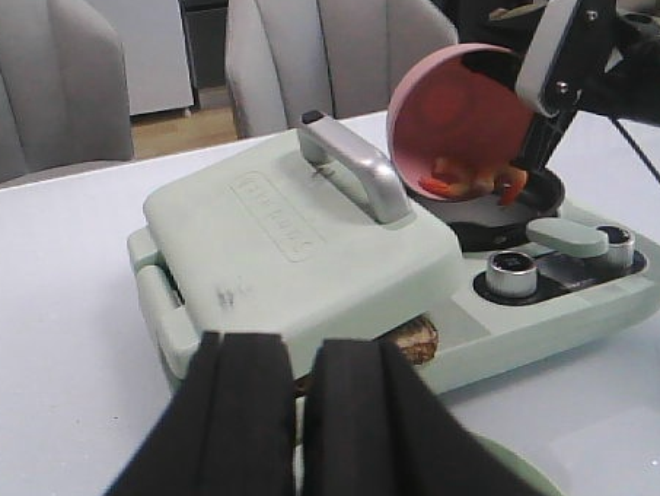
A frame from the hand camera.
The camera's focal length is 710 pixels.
From where the camera stands, is the spot at pixel 633,293 or the spot at pixel 359,312 closer? Return JSON.
Answer: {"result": "spot at pixel 359,312"}
How far is it from the spot at pixel 222,349 over to the spot at pixel 633,293? I need it in m. Return JSON.
Answer: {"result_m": 0.449}
What's the range from the camera to the spot at pixel 369,419? I need it in m. Return JSON.
Answer: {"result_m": 0.096}
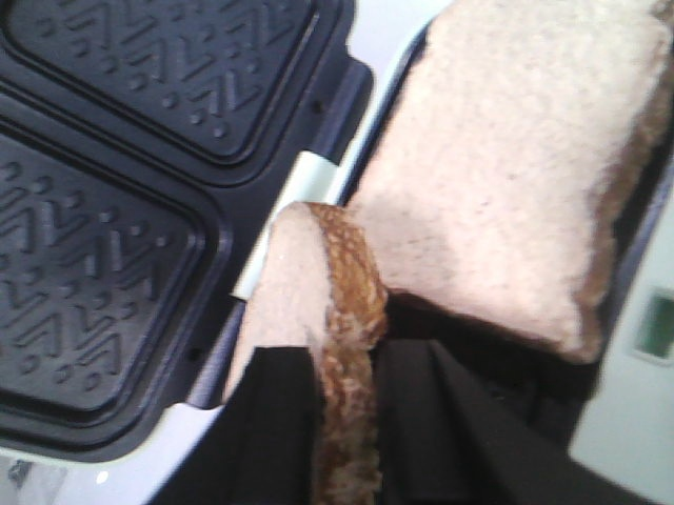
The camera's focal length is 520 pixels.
From where the camera stands, is the spot at pixel 438,49 or the spot at pixel 667,201 closer? Return JSON.
Answer: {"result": "spot at pixel 667,201"}
How far is it from the spot at pixel 16,83 over to the spot at pixel 438,49? I need it in m. Return JSON.
Answer: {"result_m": 0.160}
What's the range from the camera to the spot at pixel 447,309? I need it in m. Return JSON.
Answer: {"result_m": 0.153}
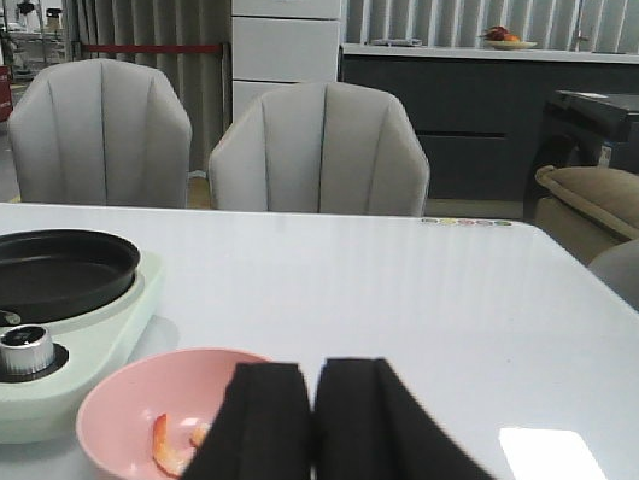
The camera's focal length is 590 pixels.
From where the camera stands, is the spot at pixel 81,132 or the spot at pixel 521,435 closer? Return JSON.
Answer: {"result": "spot at pixel 521,435"}
How far is it from the spot at pixel 302,387 over to the spot at pixel 3,291? I need it in m. Return JSON.
Answer: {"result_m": 0.461}
What's the range from the camera to the spot at pixel 192,255? I need it in m. Return JSON.
Answer: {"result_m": 0.734}
